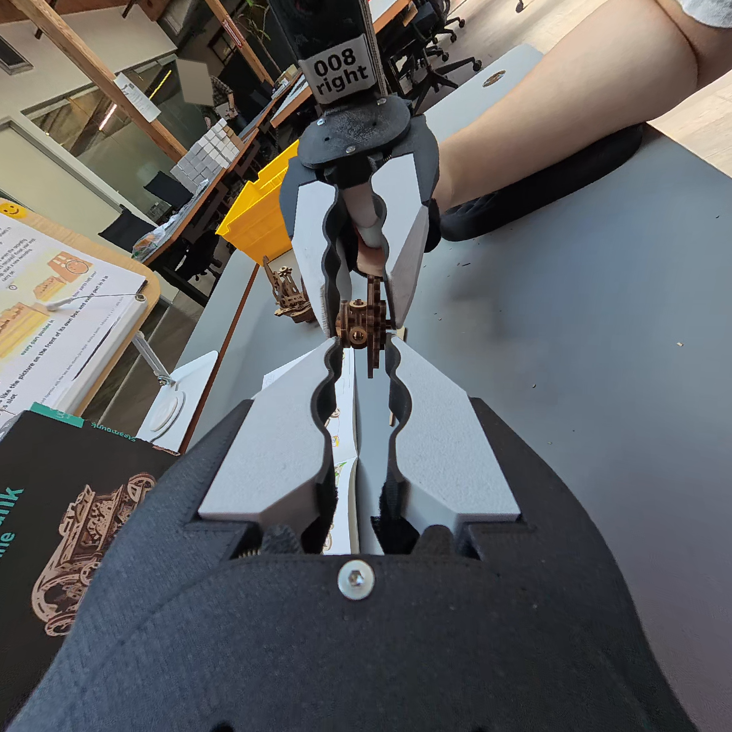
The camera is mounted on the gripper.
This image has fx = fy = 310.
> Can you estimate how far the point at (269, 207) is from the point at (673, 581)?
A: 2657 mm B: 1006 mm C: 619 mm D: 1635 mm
C: 619 mm
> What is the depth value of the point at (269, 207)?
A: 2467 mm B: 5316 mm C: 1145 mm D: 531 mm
D: 531 mm
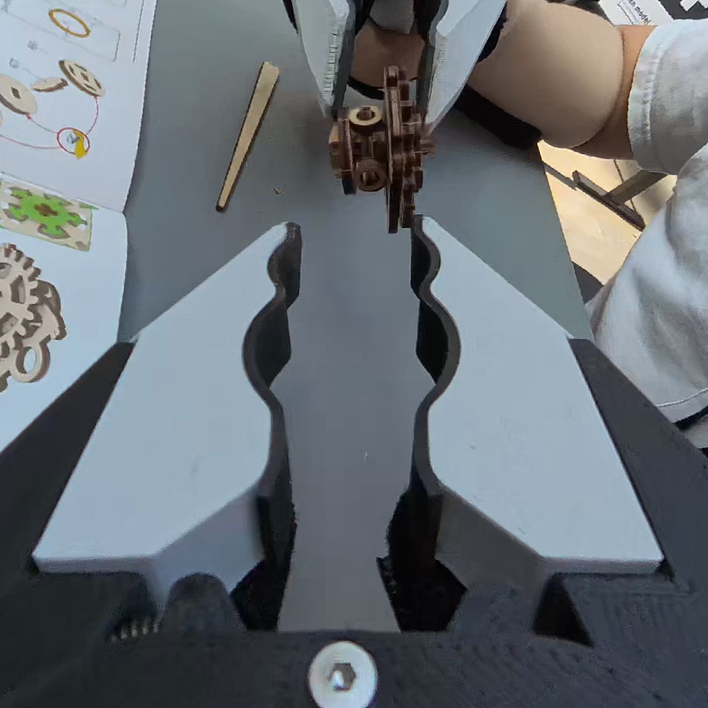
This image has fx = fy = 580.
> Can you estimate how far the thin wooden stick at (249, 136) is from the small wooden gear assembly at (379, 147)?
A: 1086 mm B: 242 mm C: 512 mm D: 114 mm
D: 114 mm
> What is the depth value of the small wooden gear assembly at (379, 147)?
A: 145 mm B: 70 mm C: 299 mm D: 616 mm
A: 145 mm
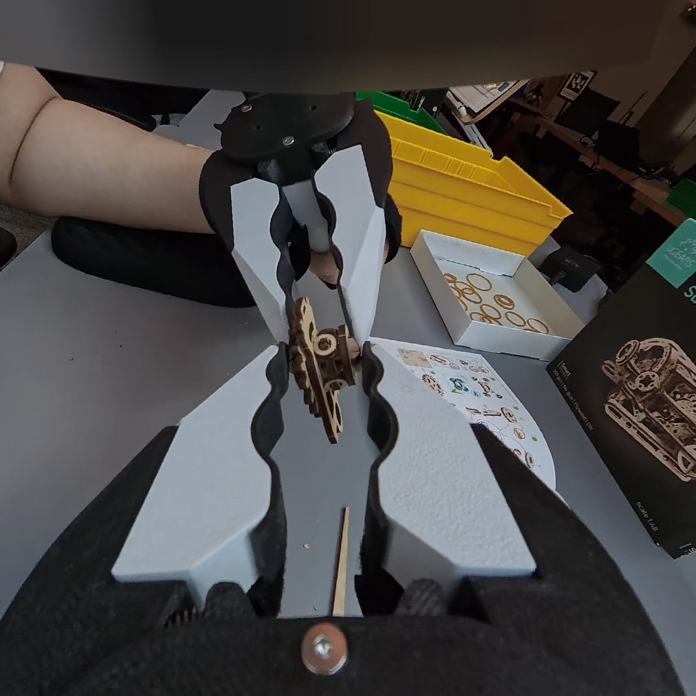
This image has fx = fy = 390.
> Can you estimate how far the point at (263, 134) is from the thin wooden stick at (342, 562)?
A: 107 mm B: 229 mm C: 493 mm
B: 229 mm
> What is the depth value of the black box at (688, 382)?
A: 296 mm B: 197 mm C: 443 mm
A: 296 mm
